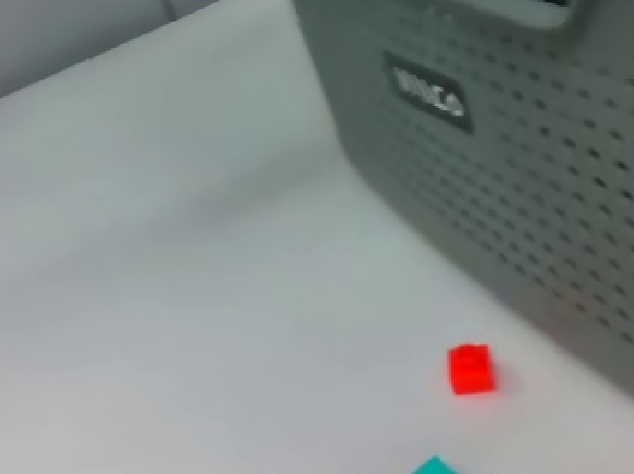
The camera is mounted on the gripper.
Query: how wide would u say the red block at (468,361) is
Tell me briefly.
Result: I'd estimate 1.6 centimetres.
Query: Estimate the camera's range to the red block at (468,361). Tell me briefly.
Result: It's about 38.9 centimetres away.
